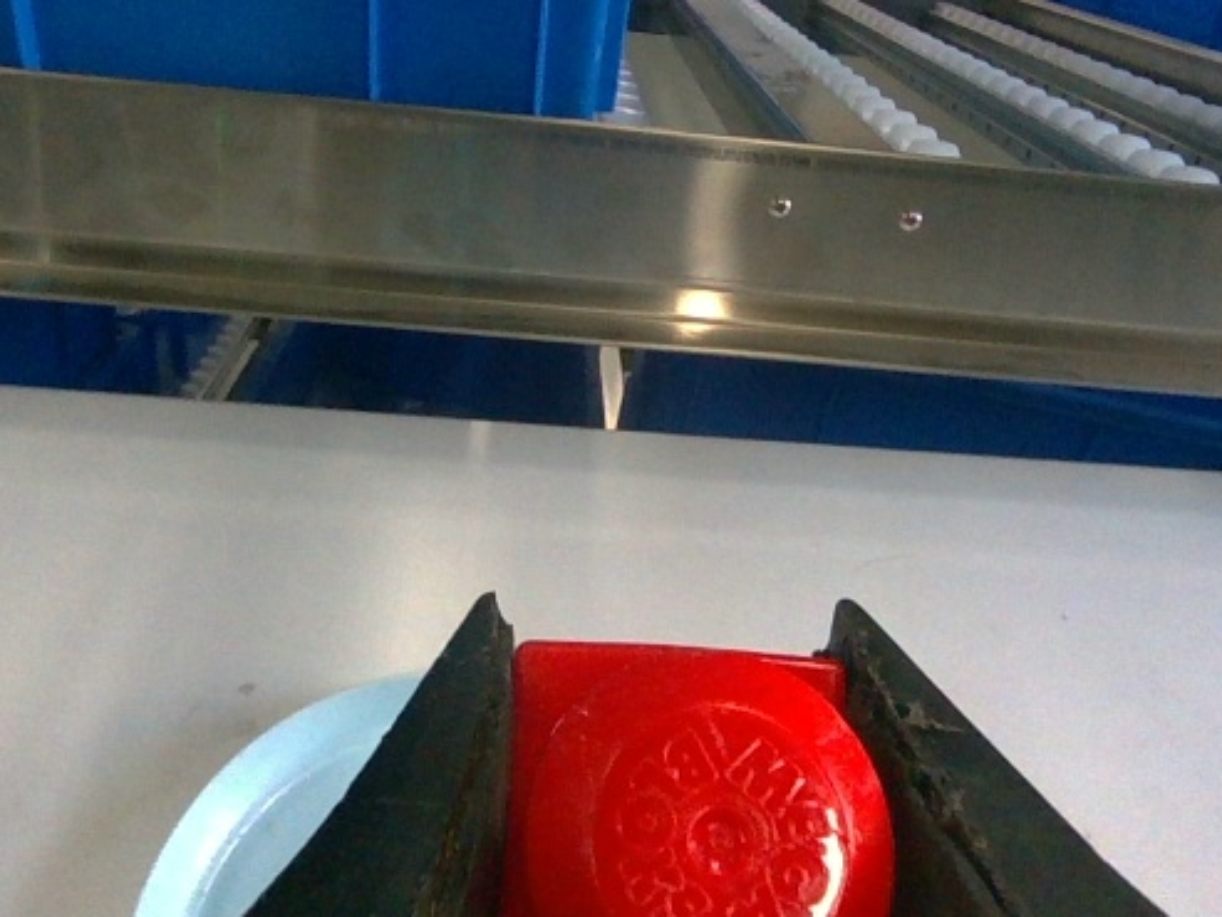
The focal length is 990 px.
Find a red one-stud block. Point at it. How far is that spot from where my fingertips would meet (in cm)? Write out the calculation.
Where the fingertips would meet: pixel (661, 625), depth ~ 10.1 cm
Red one-stud block: pixel (700, 826), depth ~ 7.0 cm
Forward = object depth - fingertip depth = 7.0 - 10.1 = -3.1 cm
Right of the fingertips ~ 0.0 cm
Down from the fingertips ~ 0.7 cm
Total distance = sqrt(forward**2 + right**2 + down**2) = sqrt((-3.1)**2 + 0.0**2 + 0.7**2) = 3.2 cm
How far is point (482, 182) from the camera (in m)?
0.407
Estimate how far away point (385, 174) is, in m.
0.404
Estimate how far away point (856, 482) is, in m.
0.526
